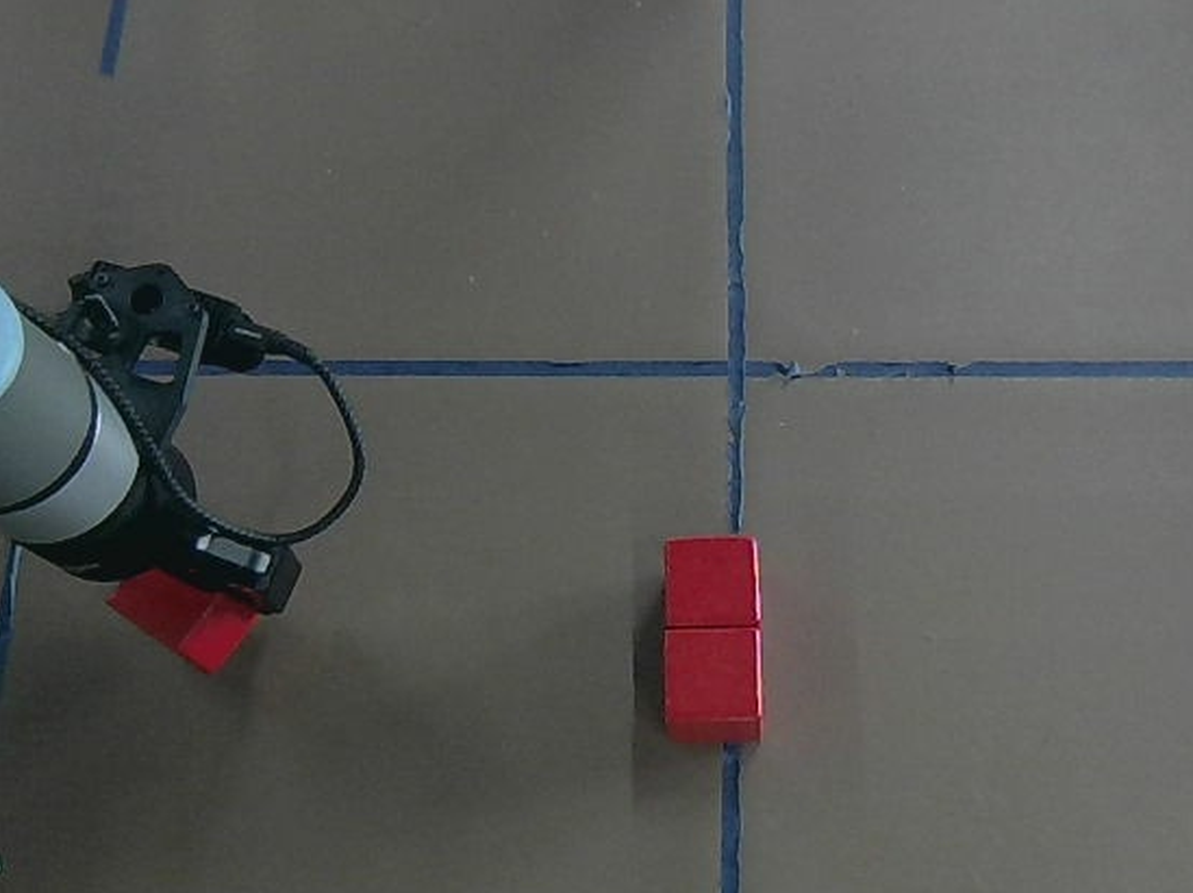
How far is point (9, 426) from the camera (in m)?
0.55
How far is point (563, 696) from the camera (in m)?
0.83
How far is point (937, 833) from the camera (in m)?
0.80
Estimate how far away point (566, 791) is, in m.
0.81
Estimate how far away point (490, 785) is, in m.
0.81
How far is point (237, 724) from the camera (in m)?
0.82
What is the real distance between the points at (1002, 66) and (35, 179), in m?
0.61
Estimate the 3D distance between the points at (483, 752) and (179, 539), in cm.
20.7
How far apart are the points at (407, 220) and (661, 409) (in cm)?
20.4
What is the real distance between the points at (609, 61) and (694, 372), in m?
0.23
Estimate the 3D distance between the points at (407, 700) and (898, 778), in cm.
27.0
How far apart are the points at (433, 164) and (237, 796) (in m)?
0.40
